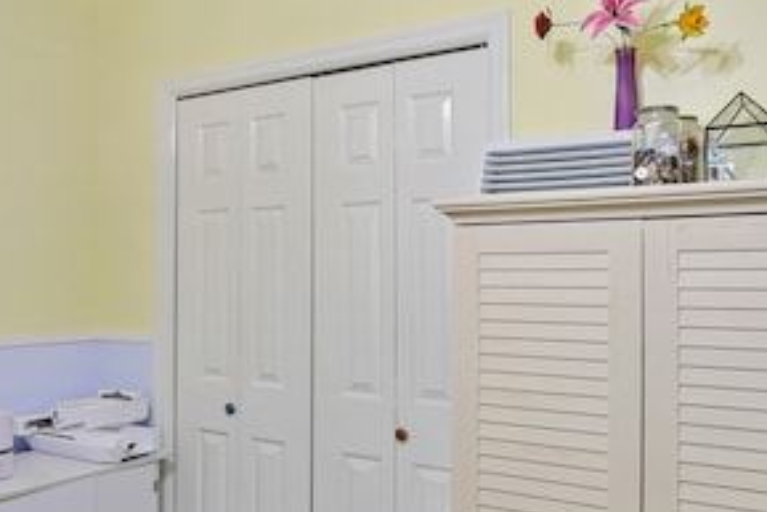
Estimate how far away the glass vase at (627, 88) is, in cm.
205.1
